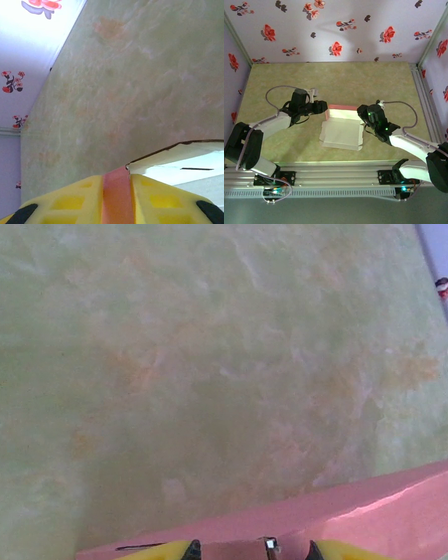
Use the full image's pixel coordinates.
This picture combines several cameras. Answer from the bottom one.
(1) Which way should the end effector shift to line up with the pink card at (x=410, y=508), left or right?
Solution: right
